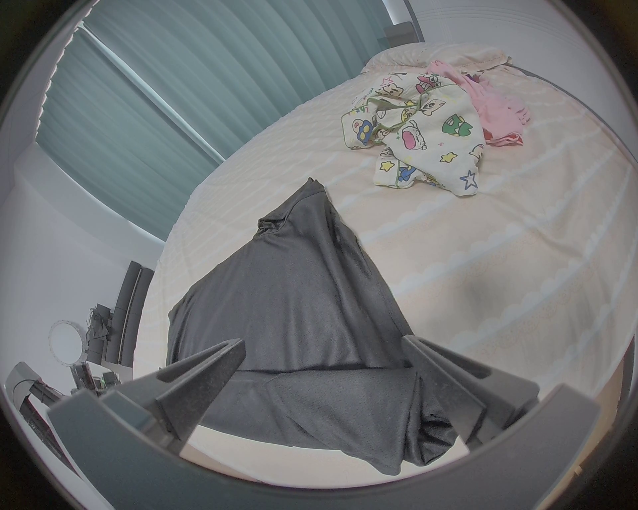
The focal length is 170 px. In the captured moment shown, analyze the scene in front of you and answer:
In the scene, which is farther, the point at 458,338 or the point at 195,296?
the point at 195,296

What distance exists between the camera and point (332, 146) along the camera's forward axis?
37.9 cm

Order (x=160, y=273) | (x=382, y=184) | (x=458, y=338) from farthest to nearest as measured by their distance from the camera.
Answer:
(x=160, y=273), (x=382, y=184), (x=458, y=338)

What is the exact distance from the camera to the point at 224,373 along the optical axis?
6.6cm

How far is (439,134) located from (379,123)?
113mm

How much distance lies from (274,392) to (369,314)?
0.153 metres

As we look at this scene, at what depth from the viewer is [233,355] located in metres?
0.075

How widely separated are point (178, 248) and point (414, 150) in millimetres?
901

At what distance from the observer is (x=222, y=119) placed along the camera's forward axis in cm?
104.5

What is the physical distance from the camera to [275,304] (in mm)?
238

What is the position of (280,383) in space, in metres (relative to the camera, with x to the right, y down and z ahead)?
(-0.046, 0.157, 0.177)

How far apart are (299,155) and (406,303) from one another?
17.81 inches

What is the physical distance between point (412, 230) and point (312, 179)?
216 mm

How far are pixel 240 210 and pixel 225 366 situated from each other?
1.516 feet

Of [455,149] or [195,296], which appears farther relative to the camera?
[195,296]

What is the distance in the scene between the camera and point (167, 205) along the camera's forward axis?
154.7 centimetres

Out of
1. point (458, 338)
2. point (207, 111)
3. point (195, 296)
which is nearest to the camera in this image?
point (458, 338)

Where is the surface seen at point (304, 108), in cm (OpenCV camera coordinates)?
(-8.1, -79.4, 75.7)

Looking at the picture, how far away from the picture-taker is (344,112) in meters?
0.462

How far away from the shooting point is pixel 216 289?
0.328 metres

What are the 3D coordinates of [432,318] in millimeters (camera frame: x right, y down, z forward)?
(113, 63, 147)

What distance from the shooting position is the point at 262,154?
63.2 centimetres
